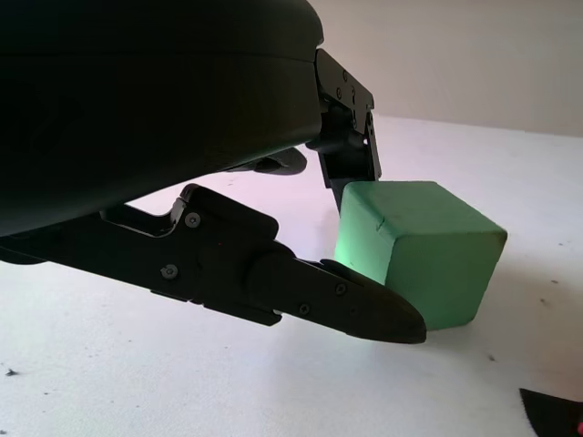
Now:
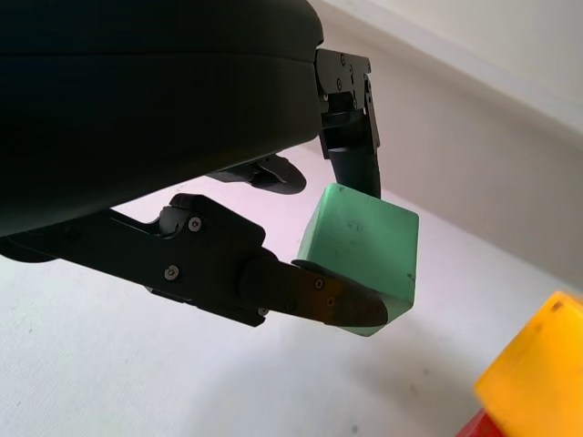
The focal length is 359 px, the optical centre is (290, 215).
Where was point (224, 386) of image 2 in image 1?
[341, 355]
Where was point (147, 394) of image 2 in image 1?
[265, 380]
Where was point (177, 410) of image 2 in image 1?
[299, 389]
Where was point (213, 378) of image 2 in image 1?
[327, 349]
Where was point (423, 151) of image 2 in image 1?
[481, 58]
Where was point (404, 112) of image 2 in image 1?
[444, 24]
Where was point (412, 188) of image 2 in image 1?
[481, 103]
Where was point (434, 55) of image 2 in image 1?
out of view
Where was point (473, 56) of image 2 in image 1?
out of view
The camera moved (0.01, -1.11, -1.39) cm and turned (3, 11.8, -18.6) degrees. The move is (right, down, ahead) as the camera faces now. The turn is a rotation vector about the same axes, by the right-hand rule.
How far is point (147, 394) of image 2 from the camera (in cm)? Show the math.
In image 1: (265, 380)
Lens distortion: small
With the camera's turn undone = (265, 380) rotated by (-3, -11.8, 18.6) degrees = (128, 382)
Shift in x = 128 - 147 = -19 px
Pixels from centre = 128 - 290 = -162 px
Depth = (focal length × move right - pixels from centre × move ahead) / shift = (359 × 0.01 - (-162) × (-1.39)) / (-19) = (3.59 - 225.18) / (-19) = -221.59 / (-19) = 11.7 cm
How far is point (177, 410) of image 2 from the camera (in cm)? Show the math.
In image 1: (299, 389)
Lens distortion: small
With the camera's turn undone = (299, 389) rotated by (-3, -11.8, 18.6) degrees = (162, 400)
Shift in x = 162 - 177 = -15 px
Pixels from centre = 162 - 290 = -128 px
Depth = (focal length × move right - pixels from centre × move ahead) / shift = (359 × 0.01 - (-128) × (-1.39)) / (-15) = (3.59 - 177.92) / (-15) = -174.33 / (-15) = 11.6 cm
